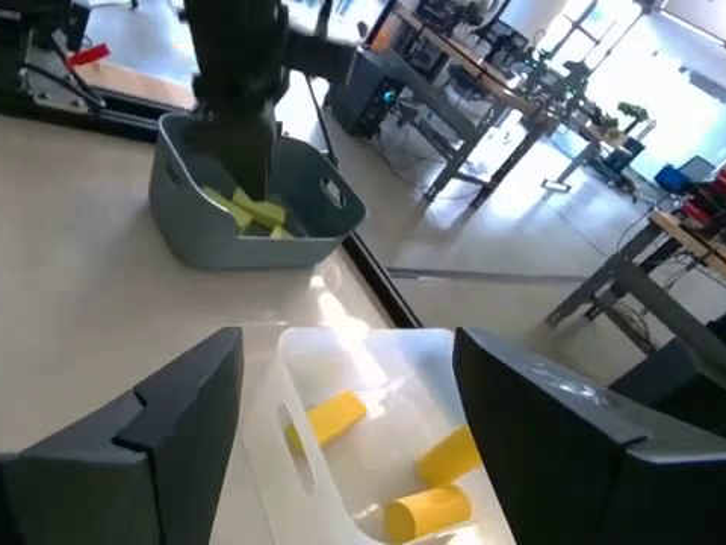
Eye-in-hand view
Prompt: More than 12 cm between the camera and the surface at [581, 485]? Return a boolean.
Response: false

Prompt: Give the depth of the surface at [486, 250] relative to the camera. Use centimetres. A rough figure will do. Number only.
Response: 318

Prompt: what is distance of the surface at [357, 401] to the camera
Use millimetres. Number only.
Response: 396

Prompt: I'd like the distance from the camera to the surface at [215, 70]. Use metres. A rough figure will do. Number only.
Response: 0.32

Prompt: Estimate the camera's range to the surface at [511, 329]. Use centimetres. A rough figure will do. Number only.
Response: 258

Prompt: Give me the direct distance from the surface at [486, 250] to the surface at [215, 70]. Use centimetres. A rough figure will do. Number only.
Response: 299

